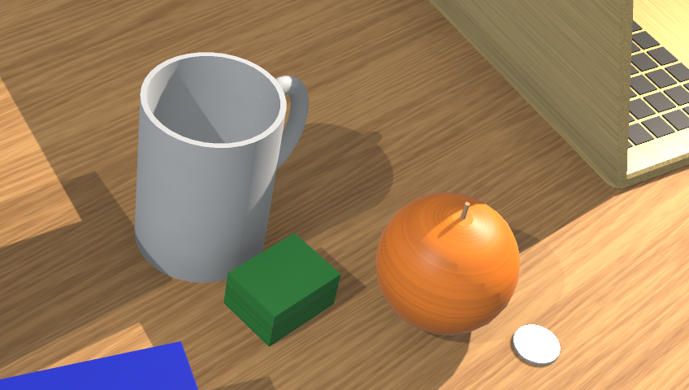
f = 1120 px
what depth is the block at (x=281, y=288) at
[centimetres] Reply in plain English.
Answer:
The z-distance from the camera to the block at (x=281, y=288) is 56.6 centimetres.
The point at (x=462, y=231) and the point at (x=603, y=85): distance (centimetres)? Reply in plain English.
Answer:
The vector from the point at (x=462, y=231) to the point at (x=603, y=85) has a length of 13.6 centimetres.
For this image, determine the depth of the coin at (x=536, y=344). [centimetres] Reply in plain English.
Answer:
From where the picture was taken, the coin at (x=536, y=344) is about 59.6 centimetres away.
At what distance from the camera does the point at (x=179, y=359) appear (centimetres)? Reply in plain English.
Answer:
The scene depth at the point at (x=179, y=359) is 47.7 centimetres.
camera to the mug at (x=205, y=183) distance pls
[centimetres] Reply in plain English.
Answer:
The estimated depth of the mug at (x=205, y=183) from the camera is 54.0 centimetres.
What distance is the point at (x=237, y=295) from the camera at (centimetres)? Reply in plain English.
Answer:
From the lens, the point at (x=237, y=295) is about 57.0 centimetres away.
